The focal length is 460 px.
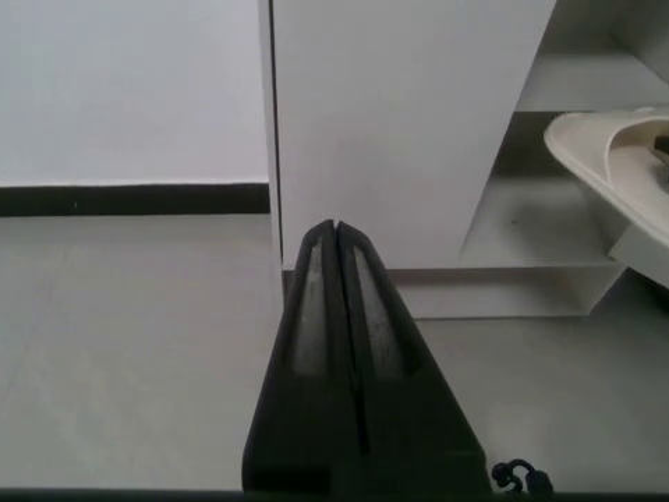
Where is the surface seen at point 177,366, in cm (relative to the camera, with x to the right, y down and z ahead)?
(-19.9, 14.6, 55.1)

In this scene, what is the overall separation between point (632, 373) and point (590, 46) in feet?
1.366

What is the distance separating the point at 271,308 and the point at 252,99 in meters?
0.281

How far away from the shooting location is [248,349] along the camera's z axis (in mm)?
574

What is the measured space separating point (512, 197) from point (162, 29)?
48.6 cm

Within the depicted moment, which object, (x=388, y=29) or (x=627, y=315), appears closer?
(x=388, y=29)

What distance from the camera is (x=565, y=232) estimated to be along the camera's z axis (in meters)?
0.587

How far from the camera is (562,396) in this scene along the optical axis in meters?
0.589

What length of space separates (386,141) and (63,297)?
49.2 centimetres

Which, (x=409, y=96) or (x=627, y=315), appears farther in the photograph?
(x=627, y=315)

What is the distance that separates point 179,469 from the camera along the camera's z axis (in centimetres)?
47.7

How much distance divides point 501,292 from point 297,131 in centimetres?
41.2

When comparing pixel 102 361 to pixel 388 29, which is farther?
pixel 102 361

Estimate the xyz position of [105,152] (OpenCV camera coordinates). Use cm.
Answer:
(-32.9, -14.1, 61.8)

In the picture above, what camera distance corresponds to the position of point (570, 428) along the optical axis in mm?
563

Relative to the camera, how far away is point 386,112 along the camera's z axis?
380 mm

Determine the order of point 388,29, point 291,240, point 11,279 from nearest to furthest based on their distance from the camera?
point 388,29
point 291,240
point 11,279

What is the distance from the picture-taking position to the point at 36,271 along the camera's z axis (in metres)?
0.615

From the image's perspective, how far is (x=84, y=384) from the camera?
0.525 metres

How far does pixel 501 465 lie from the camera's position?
0.518m

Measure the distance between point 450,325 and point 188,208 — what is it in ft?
1.406

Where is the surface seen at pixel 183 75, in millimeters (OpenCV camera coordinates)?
(-194, -223, 558)

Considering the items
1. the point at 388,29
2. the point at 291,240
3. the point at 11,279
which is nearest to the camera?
the point at 388,29
